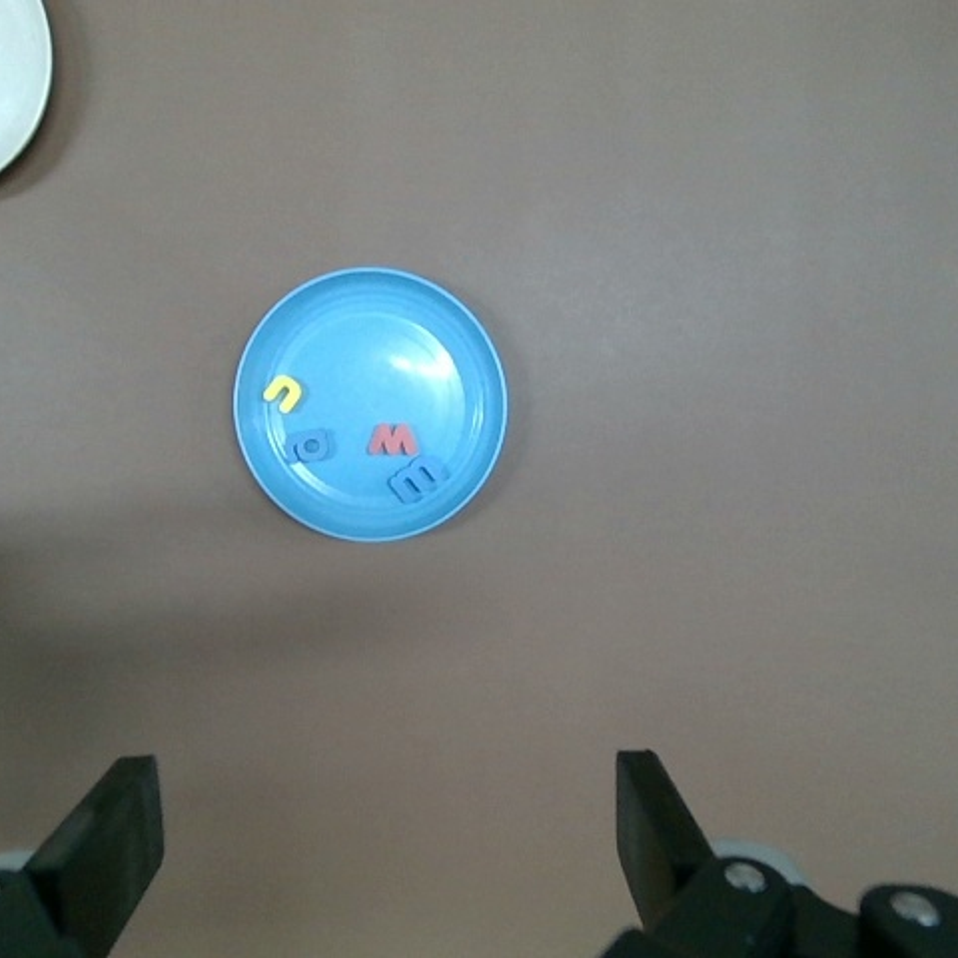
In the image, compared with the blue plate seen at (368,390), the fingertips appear lower.
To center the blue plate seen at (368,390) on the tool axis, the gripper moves 4.0 cm to the left and 8.0 cm up.
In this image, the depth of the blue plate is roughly 57.8 cm.
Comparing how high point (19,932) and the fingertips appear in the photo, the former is lower.
